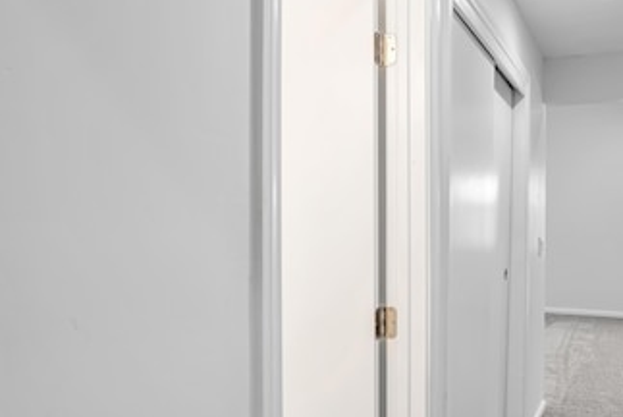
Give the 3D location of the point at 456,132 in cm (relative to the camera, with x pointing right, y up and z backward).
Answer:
(50, 26, -195)

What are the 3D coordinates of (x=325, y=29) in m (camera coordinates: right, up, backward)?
(0.05, 0.49, -1.64)

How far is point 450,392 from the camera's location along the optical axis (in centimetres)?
195

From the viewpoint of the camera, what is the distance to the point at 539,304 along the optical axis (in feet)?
12.0

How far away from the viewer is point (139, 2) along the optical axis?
730mm

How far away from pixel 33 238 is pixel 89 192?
0.26 feet

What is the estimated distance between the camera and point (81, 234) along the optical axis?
658mm

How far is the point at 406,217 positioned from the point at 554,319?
20.6 feet

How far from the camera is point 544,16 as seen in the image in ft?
10.3

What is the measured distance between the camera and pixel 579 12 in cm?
305

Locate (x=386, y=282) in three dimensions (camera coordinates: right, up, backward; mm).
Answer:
(217, -211, -1626)

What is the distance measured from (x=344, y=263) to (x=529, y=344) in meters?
2.30

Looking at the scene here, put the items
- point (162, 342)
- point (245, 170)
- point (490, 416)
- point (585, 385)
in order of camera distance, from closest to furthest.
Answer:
point (162, 342)
point (245, 170)
point (490, 416)
point (585, 385)

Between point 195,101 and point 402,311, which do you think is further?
point 402,311

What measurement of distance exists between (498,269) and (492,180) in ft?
1.63

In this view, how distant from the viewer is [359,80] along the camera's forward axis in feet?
5.24

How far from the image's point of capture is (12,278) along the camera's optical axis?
23.4 inches

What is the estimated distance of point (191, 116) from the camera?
0.80 m

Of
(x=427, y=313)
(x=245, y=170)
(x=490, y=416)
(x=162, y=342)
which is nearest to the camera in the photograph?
(x=162, y=342)

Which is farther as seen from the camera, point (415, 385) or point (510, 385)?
point (510, 385)

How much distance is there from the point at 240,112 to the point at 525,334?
2.92m

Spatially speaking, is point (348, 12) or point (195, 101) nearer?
point (195, 101)

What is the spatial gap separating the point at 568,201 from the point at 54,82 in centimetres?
770
